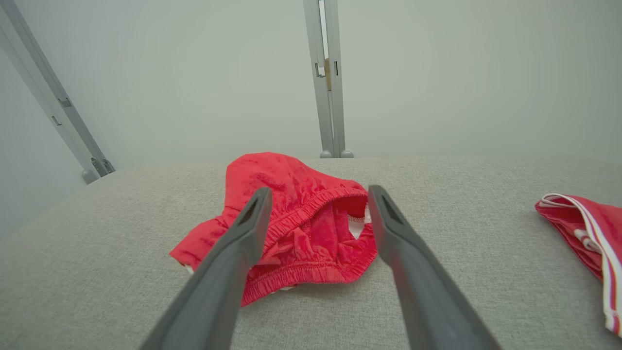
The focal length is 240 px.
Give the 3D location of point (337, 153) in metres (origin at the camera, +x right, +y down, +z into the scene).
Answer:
(0.092, -0.065, 0.780)

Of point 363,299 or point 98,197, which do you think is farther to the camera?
point 98,197

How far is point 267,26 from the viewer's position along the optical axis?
2.050ft

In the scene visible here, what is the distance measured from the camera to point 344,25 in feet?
1.921

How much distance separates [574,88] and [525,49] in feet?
0.534

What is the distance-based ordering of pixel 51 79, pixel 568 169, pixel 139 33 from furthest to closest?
1. pixel 51 79
2. pixel 139 33
3. pixel 568 169

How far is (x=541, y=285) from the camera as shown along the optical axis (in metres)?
0.204

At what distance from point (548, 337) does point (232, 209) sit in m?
0.271

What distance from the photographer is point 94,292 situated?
10.34 inches

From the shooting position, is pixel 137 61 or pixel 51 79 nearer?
pixel 137 61

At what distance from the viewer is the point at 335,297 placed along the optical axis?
22.0 cm

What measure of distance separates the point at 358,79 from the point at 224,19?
396 millimetres

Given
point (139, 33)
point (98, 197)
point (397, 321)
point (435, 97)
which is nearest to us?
point (397, 321)

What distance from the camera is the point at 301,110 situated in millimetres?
725

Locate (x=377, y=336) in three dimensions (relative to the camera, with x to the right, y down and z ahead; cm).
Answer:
(5.4, 13.1, 19.0)

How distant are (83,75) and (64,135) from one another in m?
0.234

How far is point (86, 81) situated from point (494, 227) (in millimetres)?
1238

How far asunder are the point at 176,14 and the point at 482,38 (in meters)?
0.793

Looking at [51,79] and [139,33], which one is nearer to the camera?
[139,33]

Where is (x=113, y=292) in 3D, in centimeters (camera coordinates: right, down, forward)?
(-21.8, 13.2, 25.9)

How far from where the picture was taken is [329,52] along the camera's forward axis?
2.055 ft

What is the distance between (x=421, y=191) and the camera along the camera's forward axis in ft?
1.093

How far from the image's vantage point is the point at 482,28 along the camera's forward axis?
0.527 meters
